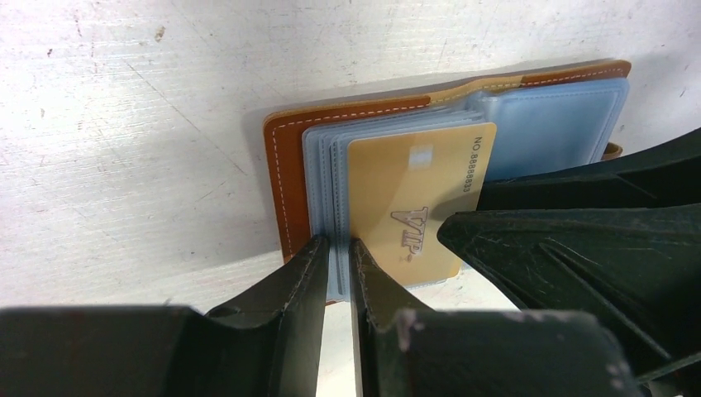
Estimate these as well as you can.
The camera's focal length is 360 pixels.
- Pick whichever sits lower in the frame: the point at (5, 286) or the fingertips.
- The point at (5, 286)
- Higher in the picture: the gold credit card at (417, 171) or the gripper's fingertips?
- The gold credit card at (417, 171)
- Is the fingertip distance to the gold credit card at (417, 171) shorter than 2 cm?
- No
